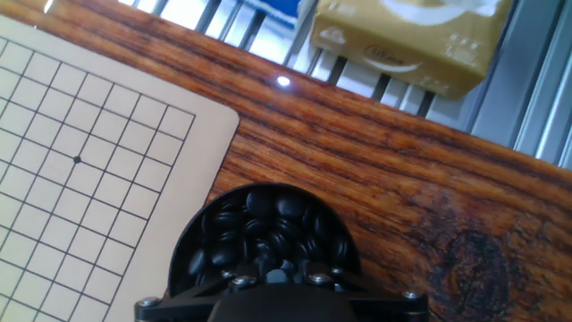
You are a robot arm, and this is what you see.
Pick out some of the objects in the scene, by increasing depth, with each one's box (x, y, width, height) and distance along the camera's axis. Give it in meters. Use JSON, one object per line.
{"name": "black go stone", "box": [195, 269, 27, 17], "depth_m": 0.273}
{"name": "black go stone", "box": [188, 248, 18, 28], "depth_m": 0.273}
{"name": "black go stone", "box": [332, 235, 17, 33], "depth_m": 0.275}
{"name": "black go stone", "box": [210, 245, 29, 22], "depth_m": 0.276}
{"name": "black go stone", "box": [306, 234, 19, 28], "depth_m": 0.276}
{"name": "black go stone", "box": [213, 212, 30, 17], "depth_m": 0.276}
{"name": "black go stone", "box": [240, 239, 14, 25], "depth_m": 0.277}
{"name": "black go stone", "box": [219, 231, 21, 11], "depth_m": 0.277}
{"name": "black go stone", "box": [221, 197, 23, 14], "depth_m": 0.277}
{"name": "black go stone", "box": [268, 231, 23, 27], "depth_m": 0.277}
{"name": "black go stone", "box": [314, 213, 21, 29], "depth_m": 0.278}
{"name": "black go stone", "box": [255, 239, 20, 20], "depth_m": 0.278}
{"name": "black go stone", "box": [243, 218, 27, 19], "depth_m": 0.278}
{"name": "black go stone", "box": [275, 217, 27, 24], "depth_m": 0.278}
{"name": "black go stone", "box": [246, 191, 27, 26], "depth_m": 0.278}
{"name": "black bowl", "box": [168, 182, 194, 114], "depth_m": 0.279}
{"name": "black go stone", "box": [302, 204, 16, 27], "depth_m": 0.279}
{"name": "black go stone", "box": [276, 193, 31, 27], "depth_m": 0.279}
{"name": "yellow tissue package", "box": [311, 0, 200, 99], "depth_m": 0.289}

